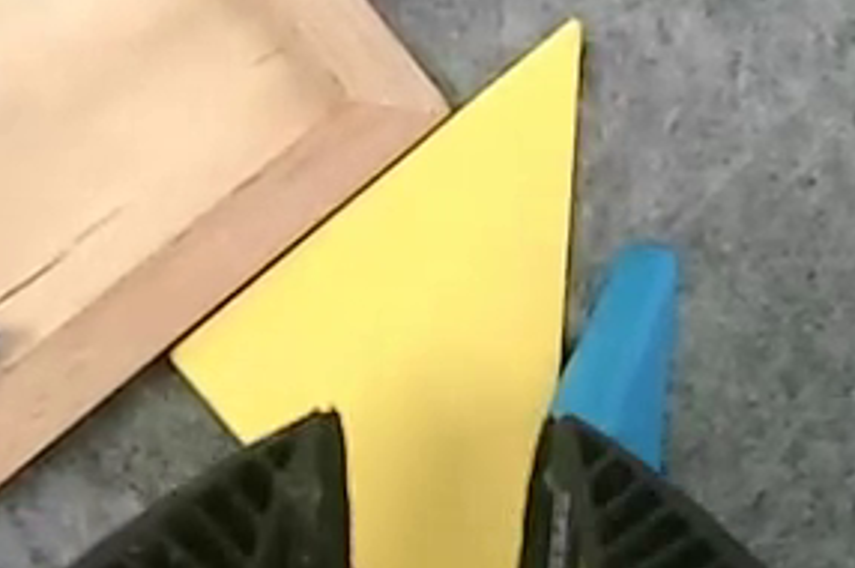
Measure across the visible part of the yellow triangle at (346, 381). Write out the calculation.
Physical size ≈ 4.7 cm
Edges: (180, 371), (550, 394)
Apparent size = √((550 − 180)² + (394 − 371)²) = 371 px
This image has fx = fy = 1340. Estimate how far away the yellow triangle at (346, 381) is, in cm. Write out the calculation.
Distance = focal length × physical size / apparent size = 1340 × 4.7 / 371 = 17.0 cm
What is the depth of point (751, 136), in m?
0.20
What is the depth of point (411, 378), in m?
0.17
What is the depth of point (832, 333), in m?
0.20
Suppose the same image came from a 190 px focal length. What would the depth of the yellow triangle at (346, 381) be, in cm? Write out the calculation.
Distance = focal length × physical size / apparent size = 190 × 4.7 / 371 = 2.4 cm
